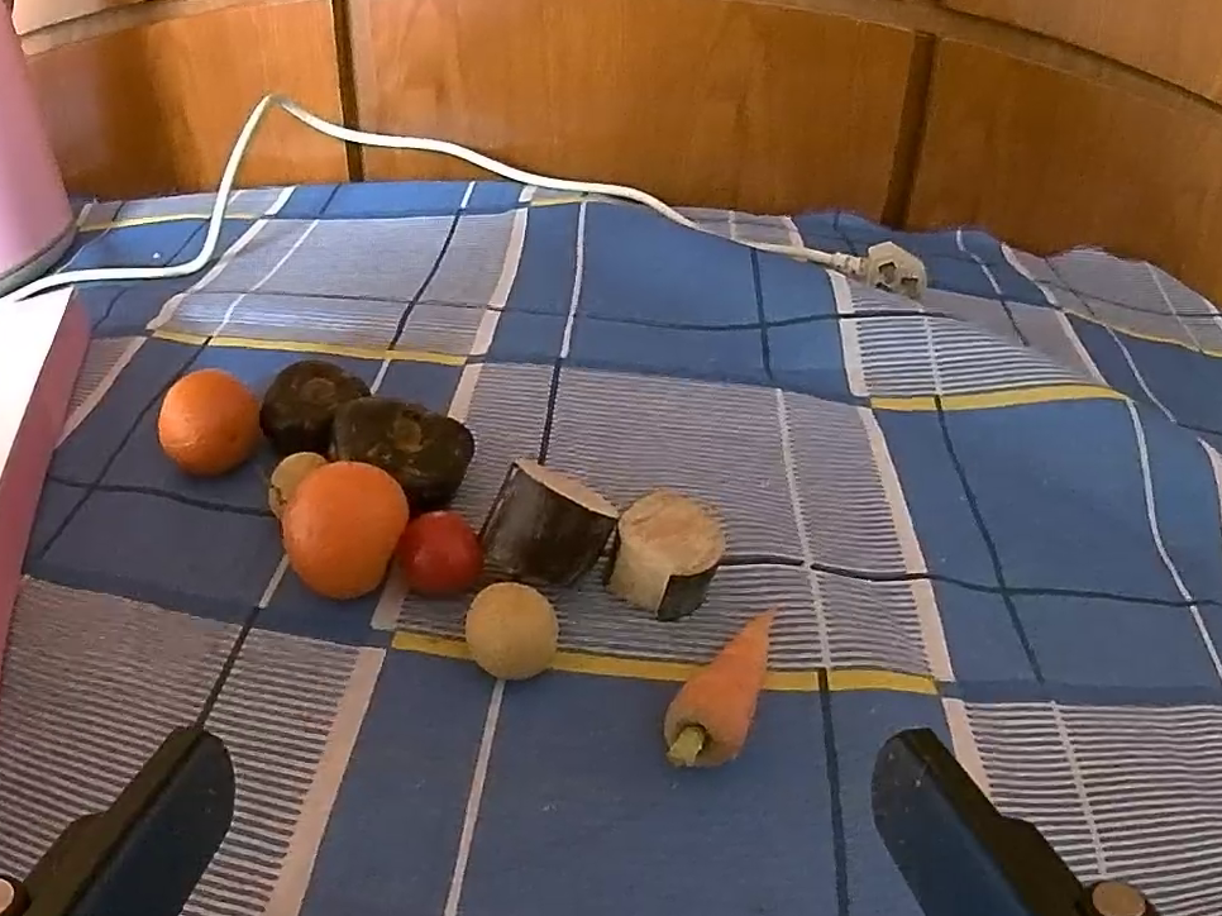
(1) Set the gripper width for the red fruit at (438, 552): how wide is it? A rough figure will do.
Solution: 1 in
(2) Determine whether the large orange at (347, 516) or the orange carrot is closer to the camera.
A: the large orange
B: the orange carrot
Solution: B
